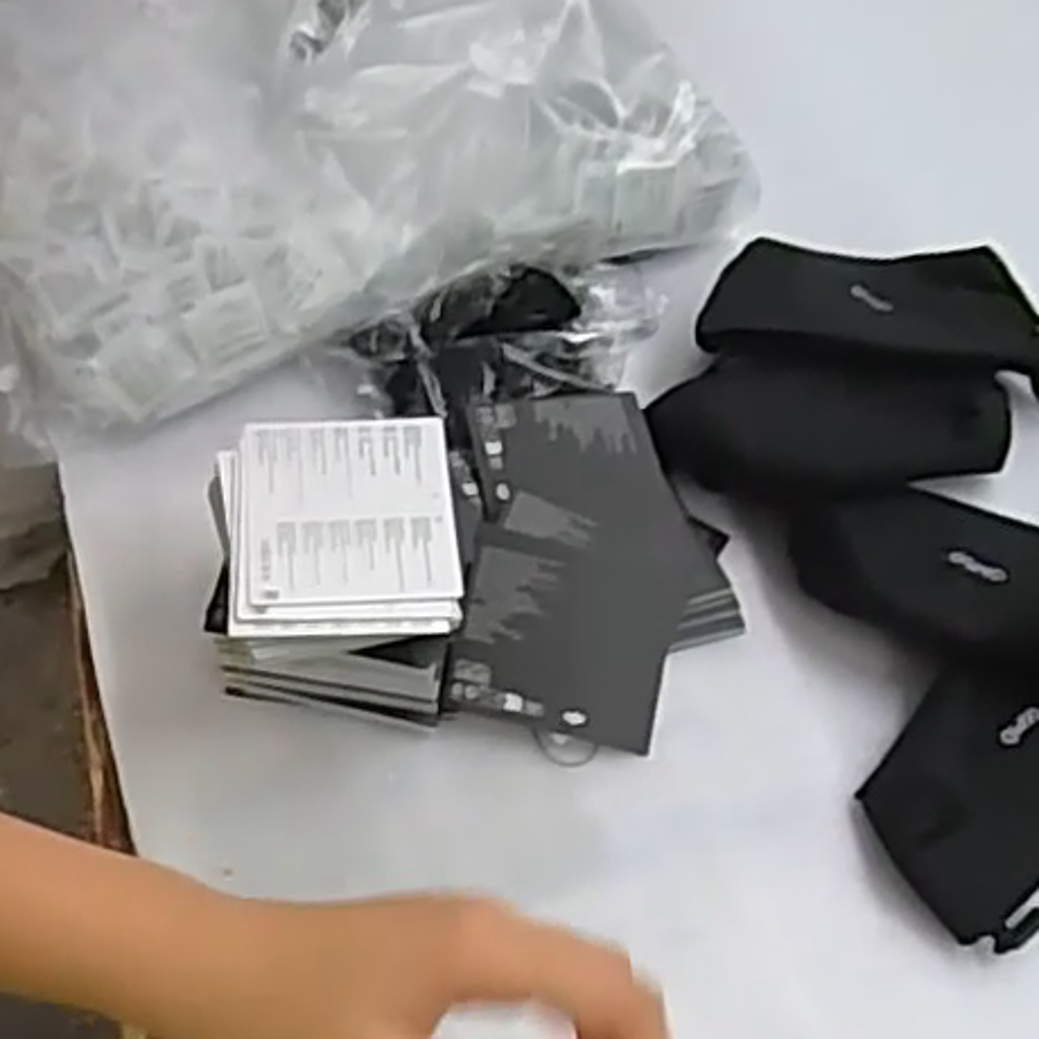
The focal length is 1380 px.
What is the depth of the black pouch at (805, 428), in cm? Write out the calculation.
Edges: (645, 415), (1009, 447)
Actual span ≈ 19.0 cm
Span in the image = sqrt((1009 - 645)^2 + (447 - 415)^2) = 365 px
Distance = focal length * actual span / span in the image = 1380 * 19.0 / 365 = 71.8 cm
